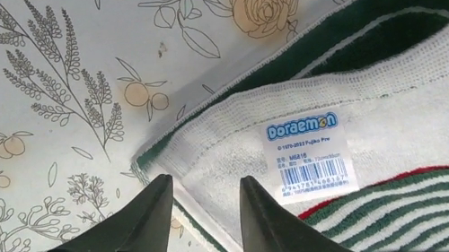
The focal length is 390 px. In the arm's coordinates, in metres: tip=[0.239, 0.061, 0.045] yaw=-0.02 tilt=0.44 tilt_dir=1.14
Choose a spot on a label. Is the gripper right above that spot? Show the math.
Label: at (306, 152)
Going straight down, the gripper lands at: (195, 150)
Offset right in the image ≈ 0.046 m
Offset up in the image ≈ 0.004 m
Image right, in the arm's axes = (cos(yaw), sin(yaw)) = (cos(-0.02), sin(-0.02)) = (1.000, -0.020)
Image up, in the arm's axes = (-sin(yaw), cos(yaw)) = (0.020, 1.000)
Move = offset right * image right + offset up * image up = 0.046 * (1.000, -0.020) + 0.004 * (0.020, 1.000) = (0.046, 0.003) m
New position = tip + move = (0.239, 0.061) + (0.046, 0.003) = (0.285, 0.064) m
Length of the move = sqrt(0.046^2 + 0.003^2) = 0.046 m
Lined up (within 0.02 m)? 0.046 >= 0.02, so no
